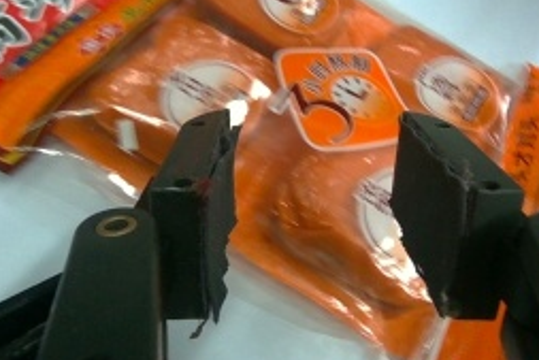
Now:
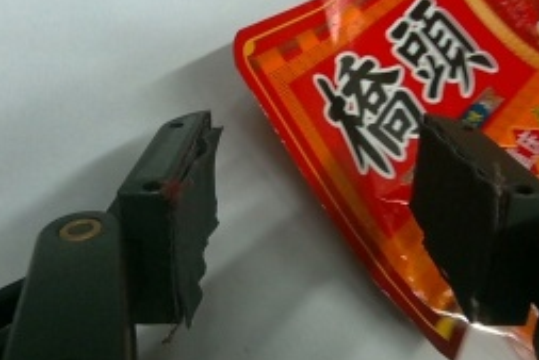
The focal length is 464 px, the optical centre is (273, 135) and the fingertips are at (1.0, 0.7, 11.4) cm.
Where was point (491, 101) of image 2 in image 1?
[87, 11]
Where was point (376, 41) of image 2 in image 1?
out of view
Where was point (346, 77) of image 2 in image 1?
out of view
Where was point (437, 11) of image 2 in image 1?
out of view
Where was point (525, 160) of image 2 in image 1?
[98, 45]
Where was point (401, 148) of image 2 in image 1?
out of view
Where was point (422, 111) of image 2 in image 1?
[22, 29]
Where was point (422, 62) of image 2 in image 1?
out of view
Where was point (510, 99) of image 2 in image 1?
[106, 7]
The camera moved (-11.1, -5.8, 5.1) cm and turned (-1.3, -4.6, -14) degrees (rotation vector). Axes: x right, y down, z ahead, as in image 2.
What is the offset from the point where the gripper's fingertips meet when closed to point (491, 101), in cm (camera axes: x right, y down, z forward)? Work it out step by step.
Same point in image 1: (87, 11)
Lens distortion: small
Without the rotation = (87, 11) rotated by (1.3, 4.6, 14) degrees = (163, -33)
Disparity in x = 163 − 491 = -328 px
Pixels from centre = 163 − 273 = -110 px
Depth = (focal length × move right − pixels from centre × move ahead) ÷ disparity = (464 × (-11.1) − (-110) × 5.1) ÷ (-328) = (-5150.4 − (-561)) ÷ (-328) = -4589.4 ÷ (-328) = 14.0 cm
Right of the camera = (x − centre x) × depth ÷ focal length = (491 − 273) × 14.0 ÷ 464 = 6.6 cm
Down from the camera = (y − centre y) × depth ÷ focal length = (101 − 135) × 14.0 ÷ 464 = -1.0 cm
From the fingertips = (right, down, depth) − fingertips = (6.6, -1.0, 14.0) − (1.0, 0.7, 11.4) = (5.6, -1.7, 2.6) cm
Would the fingertips close on that exact spot? no
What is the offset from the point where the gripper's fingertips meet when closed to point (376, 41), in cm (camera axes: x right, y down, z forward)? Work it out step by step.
Same point in image 1: out of view, so can't triangulate
Estimated depth ≈ 13.4 cm
Right of the camera = (x − centre x) × depth ÷ focal length = (376 − 273) × 13.4 ÷ 464 = 3.0 cm
Down from the camera = (y − centre y) × depth ÷ focal length = (41 − 135) × 13.4 ÷ 464 = -2.7 cm
From the fingertips = (right, down, depth) − fingertips = (3.0, -2.7, 13.4) − (1.0, 0.7, 11.4) = (2.0, -3.4, 2.0) cm
Would the fingertips close on that exact spot? no
